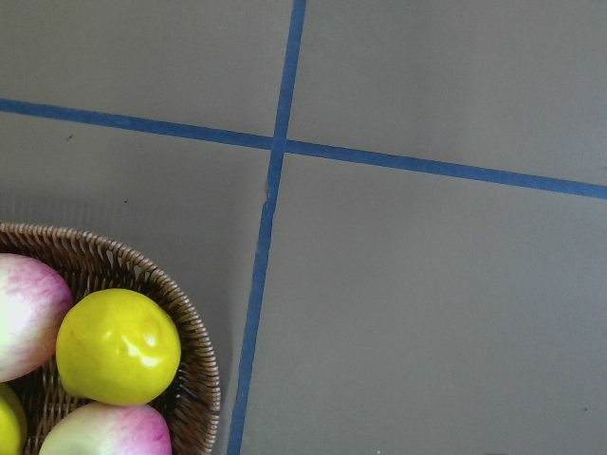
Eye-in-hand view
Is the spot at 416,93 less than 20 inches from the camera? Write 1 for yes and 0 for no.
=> 1
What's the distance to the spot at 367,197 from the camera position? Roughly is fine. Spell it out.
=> Fourteen inches
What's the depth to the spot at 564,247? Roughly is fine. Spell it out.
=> Fourteen inches
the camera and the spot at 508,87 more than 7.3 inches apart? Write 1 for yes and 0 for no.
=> 1
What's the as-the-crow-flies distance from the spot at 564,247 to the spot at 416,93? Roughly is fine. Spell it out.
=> Seven inches
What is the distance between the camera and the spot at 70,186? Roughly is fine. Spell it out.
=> Thirteen inches
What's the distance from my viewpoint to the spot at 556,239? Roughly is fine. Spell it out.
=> Fourteen inches
